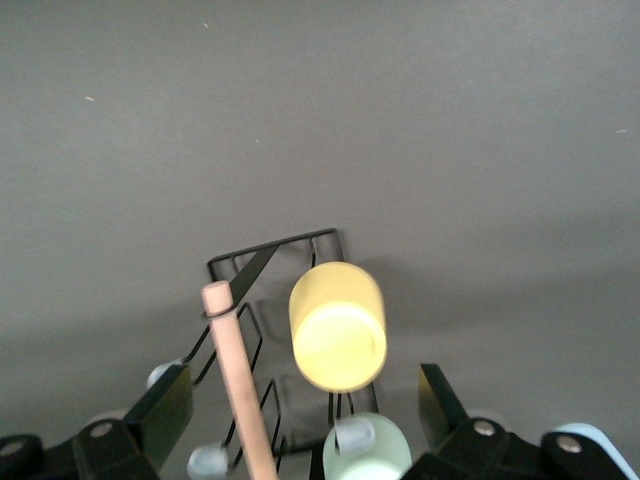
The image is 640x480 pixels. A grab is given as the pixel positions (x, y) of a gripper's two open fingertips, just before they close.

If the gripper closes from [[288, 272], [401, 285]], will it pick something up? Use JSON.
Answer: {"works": false, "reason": "slips"}

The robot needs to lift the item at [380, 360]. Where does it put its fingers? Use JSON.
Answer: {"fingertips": [[277, 328], [396, 326]]}

